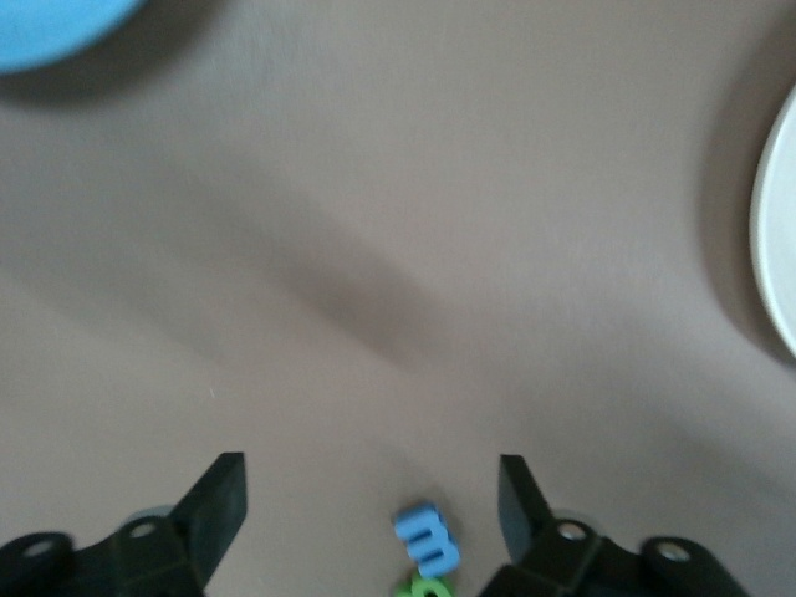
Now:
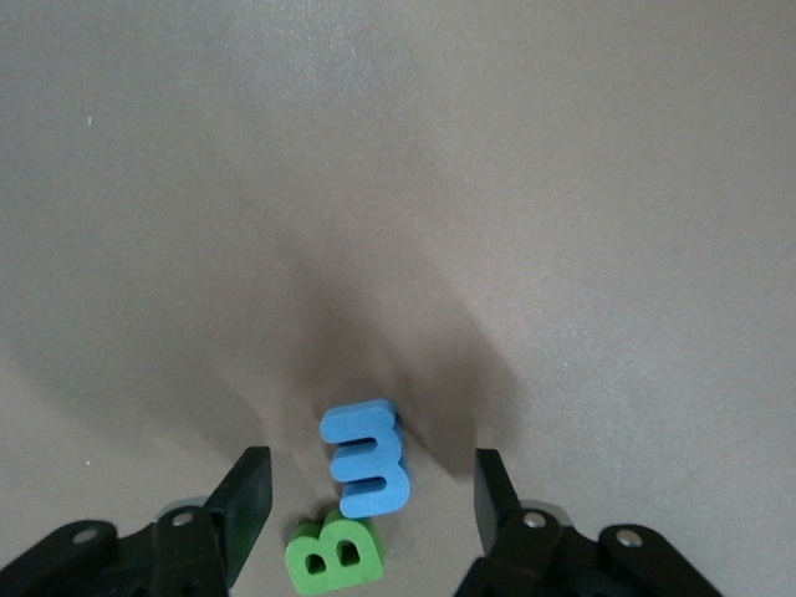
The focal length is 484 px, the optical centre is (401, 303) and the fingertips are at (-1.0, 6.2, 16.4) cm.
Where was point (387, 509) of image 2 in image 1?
[449, 569]
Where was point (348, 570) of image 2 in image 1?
out of view
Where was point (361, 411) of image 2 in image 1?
[419, 518]
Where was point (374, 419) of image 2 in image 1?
[427, 521]
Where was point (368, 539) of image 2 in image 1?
[443, 588]
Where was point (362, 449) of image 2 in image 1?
[424, 539]
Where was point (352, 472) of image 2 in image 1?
[421, 551]
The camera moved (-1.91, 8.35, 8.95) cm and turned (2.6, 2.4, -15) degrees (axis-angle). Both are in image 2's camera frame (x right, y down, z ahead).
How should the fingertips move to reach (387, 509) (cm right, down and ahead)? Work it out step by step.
In image 1: (449, 569)
Lens distortion: small
Without the rotation = (449, 569) rotated by (-2.6, -2.4, 15) degrees = (355, 599)
Disparity in y = 599 - 509 = 90 px
Pixels from centre = 599 - 303 = 296 px
Depth = (focal length × move down - pixels from centre × move ahead) / disparity = (484 × 8.35 - 296 × 8.95) / 90 = (4041.4 - 2649.2) / 90 = 1392.2 / 90 = 15.5 cm
Right of the camera = (x - centre x) × depth / focal length = (387 - 401) × 15.5 / 484 = -0.4 cm
Down from the camera = (y - centre y) × depth / focal length = (509 - 303) × 15.5 / 484 = 6.6 cm
From the fingertips = (right, down, depth) - fingertips = (-0.4, 6.6, 15.5) - (-1.0, 6.2, 16.4) = (0.6, 0.4, -0.9) cm
Would the fingertips close on that exact spot? yes
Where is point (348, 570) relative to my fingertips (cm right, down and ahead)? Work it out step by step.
In image 1: out of view, so can't triangulate
Estimated depth ≈ 15.8 cm
Right of the camera = (x - centre x) × depth / focal length = (348 - 401) × 15.8 / 484 = -1.7 cm
Down from the camera = (y - centre y) × depth / focal length = (570 - 303) × 15.8 / 484 = 8.7 cm
From the fingertips = (right, down, depth) - fingertips = (-1.7, 8.7, 15.8) - (-1.0, 6.2, 16.4) = (-0.7, 2.5, -0.6) cm
Would the fingertips close on that exact spot? no
